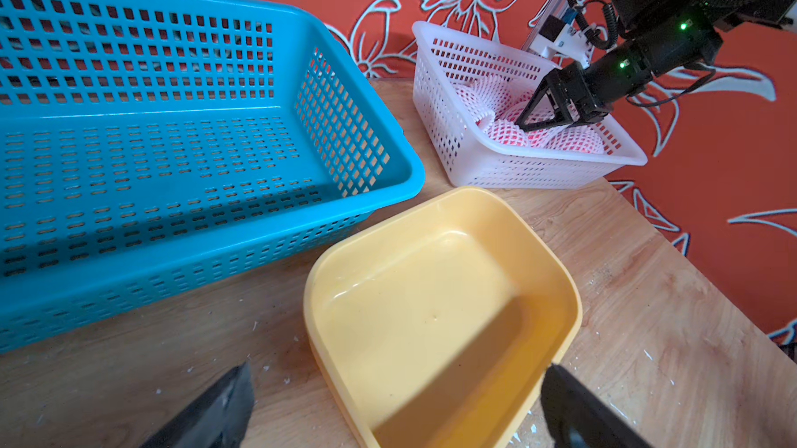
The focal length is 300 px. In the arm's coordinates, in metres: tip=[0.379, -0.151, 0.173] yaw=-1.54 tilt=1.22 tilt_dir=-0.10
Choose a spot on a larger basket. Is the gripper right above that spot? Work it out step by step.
Larger basket: at (187, 140)
Going straight down, the gripper lands at: (324, 441)
Error right in the image ≈ -0.175 m
Error up in the image ≈ 0.225 m
Image right, in the arm's axes = (cos(yaw), sin(yaw)) = (cos(-1.54), sin(-1.54)) = (0.031, -1.000)
Image up, in the arm's axes = (-sin(yaw), cos(yaw)) = (1.000, 0.031)
Move = error right × image right + error up × image up = -0.175 × (0.031, -1.000) + 0.225 × (1.000, 0.031) = (0.220, 0.182) m
Goal = tip + move = (0.379, -0.151) + (0.220, 0.182) = (0.599, 0.031) m
Distance to move = √(0.220² + 0.182²) = 0.286 m
Lined up (within 0.02 m)? 0.286 ≥ 0.02, so no
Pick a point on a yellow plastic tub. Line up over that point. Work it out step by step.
Yellow plastic tub: at (443, 300)
Going straight down, the gripper lands at: (324, 441)
Error right in the image ≈ 0.102 m
Error up in the image ≈ 0.111 m
Image right, in the arm's axes = (cos(yaw), sin(yaw)) = (cos(-1.54), sin(-1.54)) = (0.031, -1.000)
Image up, in the arm's axes = (-sin(yaw), cos(yaw)) = (1.000, 0.031)
Move = error right × image right + error up × image up = 0.102 × (0.031, -1.000) + 0.111 × (1.000, 0.031) = (0.114, -0.099) m
Goal = tip + move = (0.379, -0.151) + (0.114, -0.099) = (0.493, -0.250) m
Distance to move = √(0.114² + (-0.099)²) = 0.151 m
Lined up before moving (within 0.02 m)? 0.151 ≥ 0.02, so no
